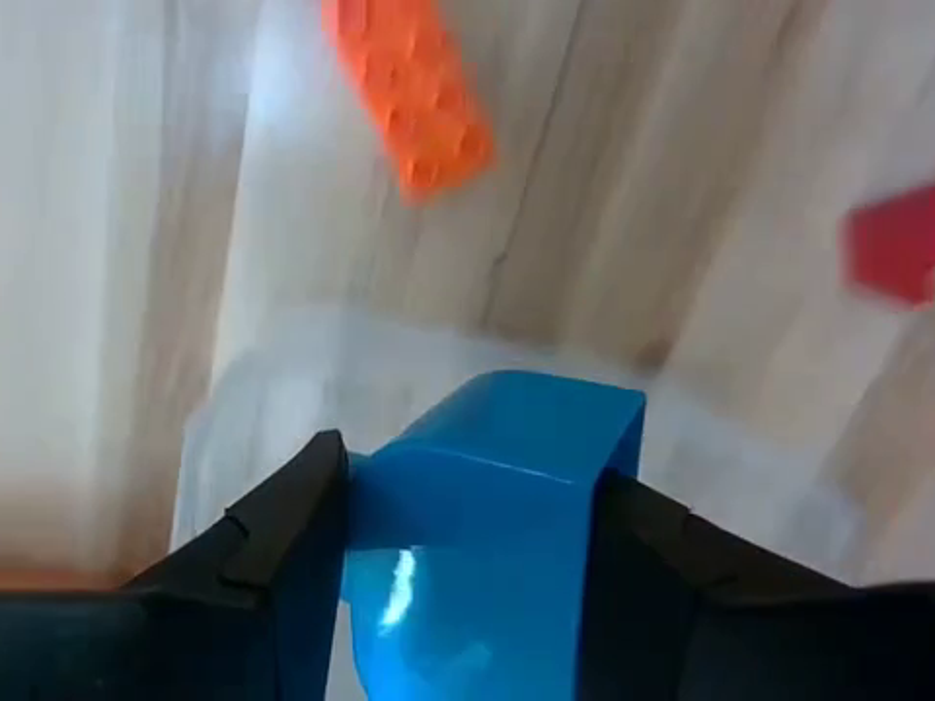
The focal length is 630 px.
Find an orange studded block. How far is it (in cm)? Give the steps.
Position in the image: (392, 39)
Edge pixels: (366, 105), (459, 60)
Apparent size = √((459 - 366)² + (105 - 60)²) = 103 px
Real size ≈ 3.2 cm
Distance from the camera = focal length × real size / apparent size = 630 × 3.2 / 103 = 19.6 cm
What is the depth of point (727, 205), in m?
0.223
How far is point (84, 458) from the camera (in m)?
0.269
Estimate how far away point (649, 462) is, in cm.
27.3
